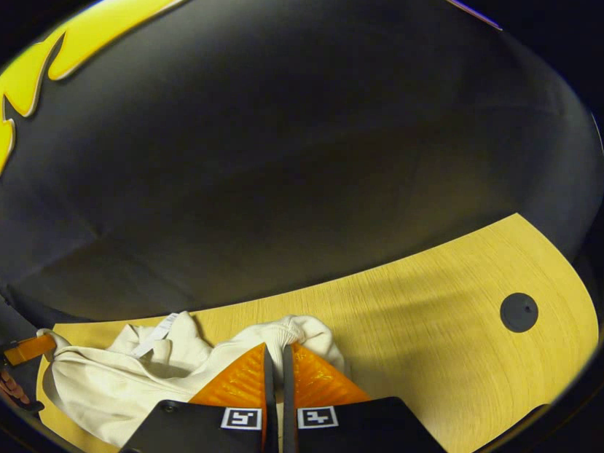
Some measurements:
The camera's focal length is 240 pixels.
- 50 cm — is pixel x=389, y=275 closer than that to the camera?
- Yes
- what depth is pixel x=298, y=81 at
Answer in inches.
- 5.1 in
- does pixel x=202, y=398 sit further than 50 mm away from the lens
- Yes
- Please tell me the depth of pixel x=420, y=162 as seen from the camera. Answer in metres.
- 0.182 m
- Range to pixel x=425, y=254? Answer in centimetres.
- 26.5 cm
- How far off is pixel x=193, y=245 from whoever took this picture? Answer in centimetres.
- 21.3 cm
